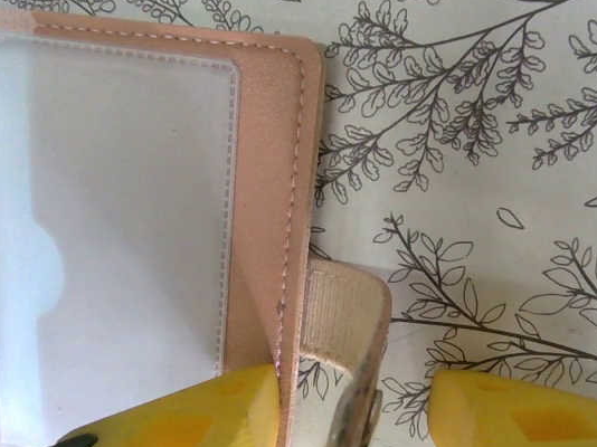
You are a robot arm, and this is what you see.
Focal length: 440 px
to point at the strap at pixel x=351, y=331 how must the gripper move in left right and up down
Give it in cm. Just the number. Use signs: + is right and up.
(-0.2, 1.4)
